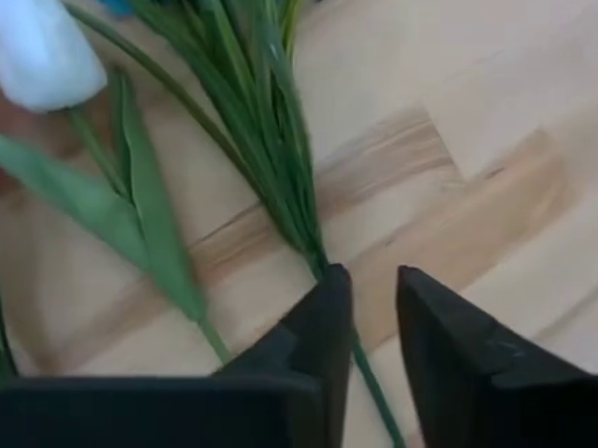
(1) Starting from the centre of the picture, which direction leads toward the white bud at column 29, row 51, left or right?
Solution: left
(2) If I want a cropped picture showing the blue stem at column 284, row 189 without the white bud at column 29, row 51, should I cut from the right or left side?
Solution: left
